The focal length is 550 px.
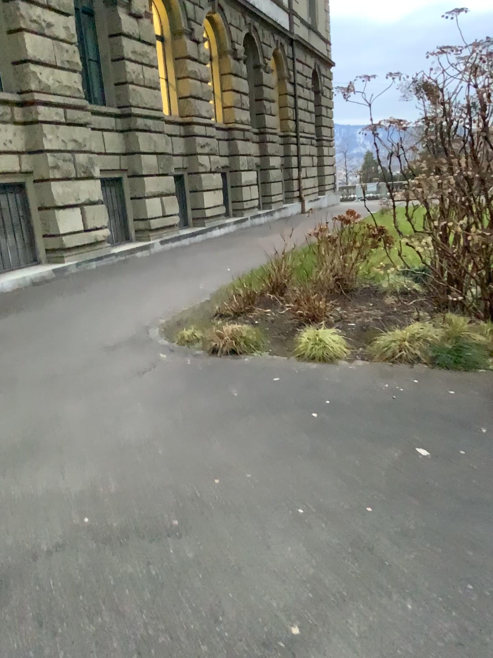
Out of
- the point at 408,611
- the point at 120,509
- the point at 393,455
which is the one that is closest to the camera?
the point at 408,611

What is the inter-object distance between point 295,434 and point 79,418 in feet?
5.00

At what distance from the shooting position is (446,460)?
294 centimetres

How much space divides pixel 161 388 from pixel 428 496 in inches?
88.5

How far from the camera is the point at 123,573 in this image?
2.25m

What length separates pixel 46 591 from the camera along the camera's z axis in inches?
86.1

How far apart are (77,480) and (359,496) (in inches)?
59.8

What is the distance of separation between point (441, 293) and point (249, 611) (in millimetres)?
3358

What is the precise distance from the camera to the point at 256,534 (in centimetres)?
244

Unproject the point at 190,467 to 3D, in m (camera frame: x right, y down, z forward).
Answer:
(-0.31, 0.81, 3.05)

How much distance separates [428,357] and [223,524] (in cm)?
252

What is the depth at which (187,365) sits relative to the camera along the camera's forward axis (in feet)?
15.6

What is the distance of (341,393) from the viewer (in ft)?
12.9

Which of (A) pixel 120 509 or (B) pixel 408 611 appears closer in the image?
(B) pixel 408 611

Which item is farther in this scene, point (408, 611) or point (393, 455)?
point (393, 455)

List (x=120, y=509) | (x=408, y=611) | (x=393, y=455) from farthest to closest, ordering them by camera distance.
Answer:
(x=393, y=455) > (x=120, y=509) > (x=408, y=611)

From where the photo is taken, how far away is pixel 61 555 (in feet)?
7.85

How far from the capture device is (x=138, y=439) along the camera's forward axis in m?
3.42

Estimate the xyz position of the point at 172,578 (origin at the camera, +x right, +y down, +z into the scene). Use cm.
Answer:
(-30, 104, 221)

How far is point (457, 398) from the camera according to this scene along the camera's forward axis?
12.2 feet

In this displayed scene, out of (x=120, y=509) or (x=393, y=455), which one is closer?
(x=120, y=509)

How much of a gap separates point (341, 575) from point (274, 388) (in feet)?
6.60

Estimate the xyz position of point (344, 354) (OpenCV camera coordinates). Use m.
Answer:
(0.84, 0.28, 4.63)
